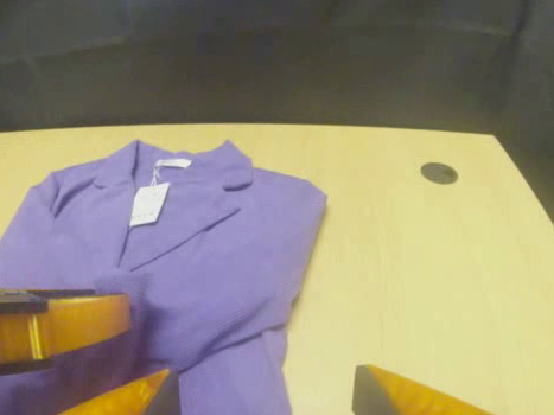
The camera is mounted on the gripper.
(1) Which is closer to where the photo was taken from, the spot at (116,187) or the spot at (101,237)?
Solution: spot at (101,237)
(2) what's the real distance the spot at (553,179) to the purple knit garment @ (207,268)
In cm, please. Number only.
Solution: 63.8
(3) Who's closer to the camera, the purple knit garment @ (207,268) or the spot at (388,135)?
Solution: purple knit garment @ (207,268)
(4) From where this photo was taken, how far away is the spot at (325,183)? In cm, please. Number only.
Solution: 48.9
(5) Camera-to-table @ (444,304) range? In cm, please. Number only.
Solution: 32.2
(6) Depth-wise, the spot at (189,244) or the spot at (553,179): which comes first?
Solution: spot at (189,244)
